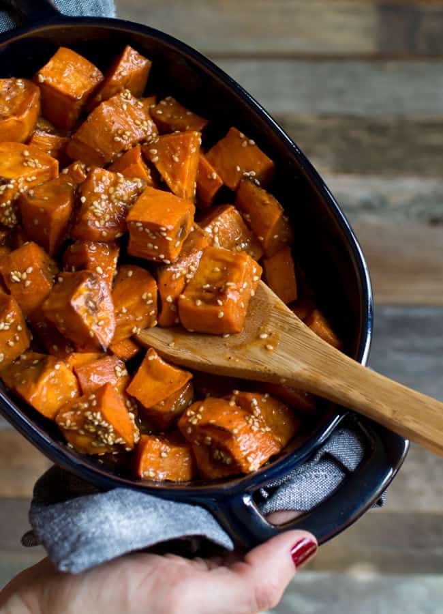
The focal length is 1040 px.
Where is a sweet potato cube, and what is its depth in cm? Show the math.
Location: (179, 275)
Opposite edges: (159, 324), (200, 228)
Size in pixels = sqrt((200 - 159)^2 + (324 - 228)^2) = 104 px
True size ≈ 3.8 cm
Depth = focal length * true size / size in pixels = 1040 * 3.8 / 104 = 38.0 cm
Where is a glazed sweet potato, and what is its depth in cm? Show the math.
Location: (111, 130)
Opposite edges: (71, 157), (144, 108)
Size in pixels = sqrt((144 - 71)^2 + (157 - 108)^2) = 88 px
True size ≈ 3.3 cm
Depth = focal length * true size / size in pixels = 1040 * 3.3 / 88 = 39.0 cm
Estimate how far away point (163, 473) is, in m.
0.36
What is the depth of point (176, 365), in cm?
38.0
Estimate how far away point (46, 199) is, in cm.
37.2
